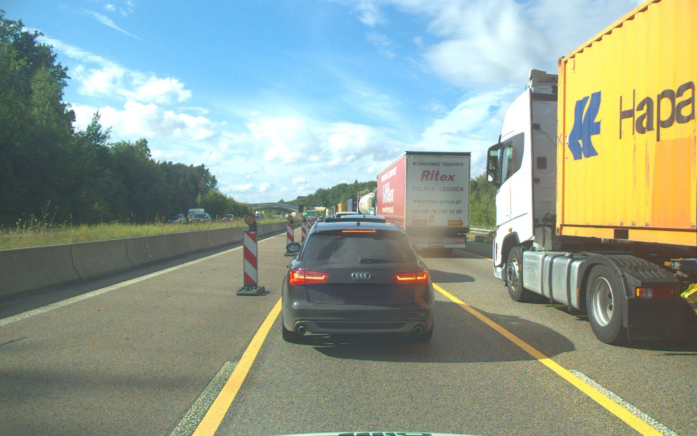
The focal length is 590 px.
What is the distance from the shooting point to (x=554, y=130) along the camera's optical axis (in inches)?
407

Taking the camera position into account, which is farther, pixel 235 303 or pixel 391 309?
pixel 235 303

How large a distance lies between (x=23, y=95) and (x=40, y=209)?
35.0 ft

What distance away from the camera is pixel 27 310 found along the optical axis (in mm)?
9289

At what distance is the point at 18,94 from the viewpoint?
159 ft

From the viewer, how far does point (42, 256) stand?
1194cm

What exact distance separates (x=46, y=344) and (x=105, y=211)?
6905 centimetres

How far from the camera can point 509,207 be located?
11.4m

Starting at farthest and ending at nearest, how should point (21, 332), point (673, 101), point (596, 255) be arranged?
1. point (596, 255)
2. point (21, 332)
3. point (673, 101)

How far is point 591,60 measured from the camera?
803 centimetres

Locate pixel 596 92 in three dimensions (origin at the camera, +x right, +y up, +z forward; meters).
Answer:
(3.27, 1.56, 7.88)

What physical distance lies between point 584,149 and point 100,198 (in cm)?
6269

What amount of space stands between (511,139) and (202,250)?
16.8 m

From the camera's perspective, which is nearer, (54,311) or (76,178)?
(54,311)

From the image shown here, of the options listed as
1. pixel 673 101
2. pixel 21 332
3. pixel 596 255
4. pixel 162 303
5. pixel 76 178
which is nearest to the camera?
pixel 673 101

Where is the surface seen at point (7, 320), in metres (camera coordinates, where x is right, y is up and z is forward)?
(-4.98, -1.44, 8.41)

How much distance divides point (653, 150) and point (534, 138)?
3.75m

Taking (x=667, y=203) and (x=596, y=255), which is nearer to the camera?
(x=667, y=203)

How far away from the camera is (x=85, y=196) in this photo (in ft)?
203

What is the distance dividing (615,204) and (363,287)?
3.38 meters

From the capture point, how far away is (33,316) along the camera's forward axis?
343 inches

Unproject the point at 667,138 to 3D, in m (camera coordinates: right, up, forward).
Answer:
(3.31, 0.77, 6.20)

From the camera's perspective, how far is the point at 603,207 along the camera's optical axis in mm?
7623
